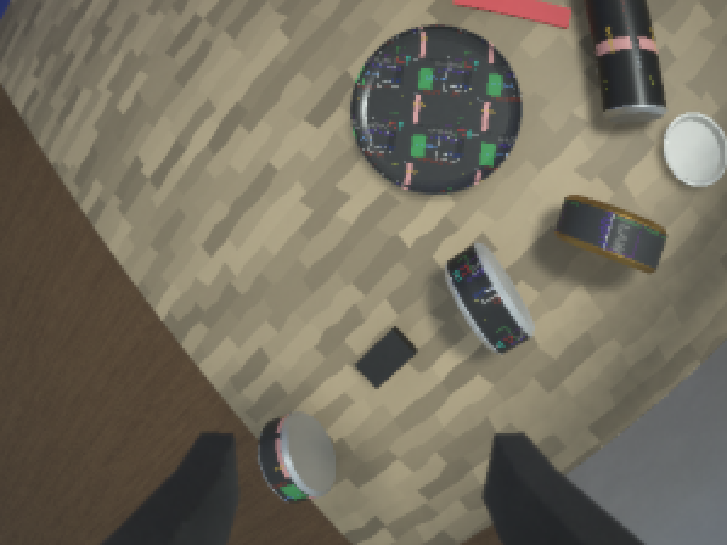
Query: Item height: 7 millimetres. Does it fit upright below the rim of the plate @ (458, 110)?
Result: Yes.
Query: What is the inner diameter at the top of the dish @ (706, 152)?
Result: 55 millimetres.
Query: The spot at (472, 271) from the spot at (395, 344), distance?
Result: 119 millimetres.
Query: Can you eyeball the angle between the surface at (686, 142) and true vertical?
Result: 90°.
